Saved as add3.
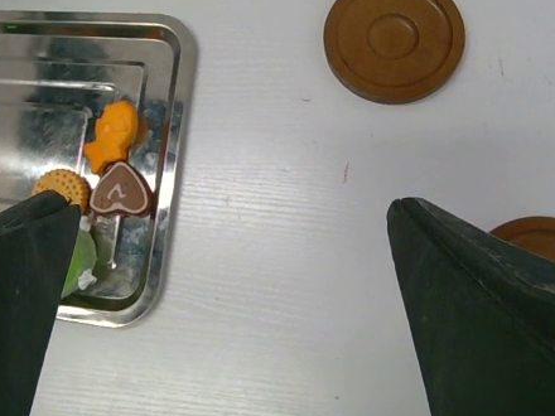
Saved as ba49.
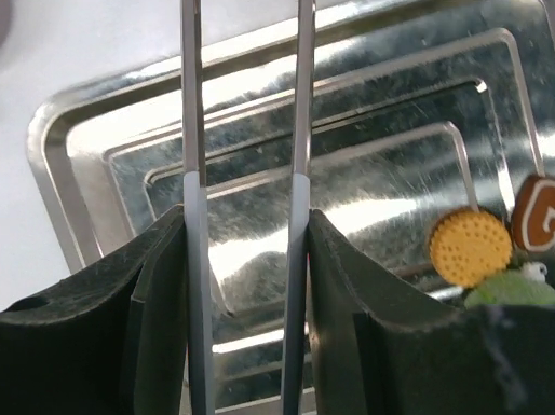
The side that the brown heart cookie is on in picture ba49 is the right.
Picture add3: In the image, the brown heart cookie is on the left.
